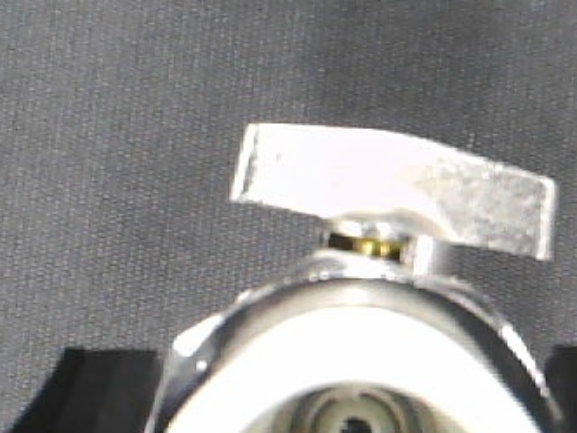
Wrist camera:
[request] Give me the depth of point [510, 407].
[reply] 8.8 cm
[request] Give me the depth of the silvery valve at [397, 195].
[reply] 11.4 cm
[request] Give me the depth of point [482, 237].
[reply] 11.7 cm
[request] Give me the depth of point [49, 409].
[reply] 10.3 cm
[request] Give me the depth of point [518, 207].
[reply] 12.1 cm
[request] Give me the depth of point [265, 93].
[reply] 26.5 cm
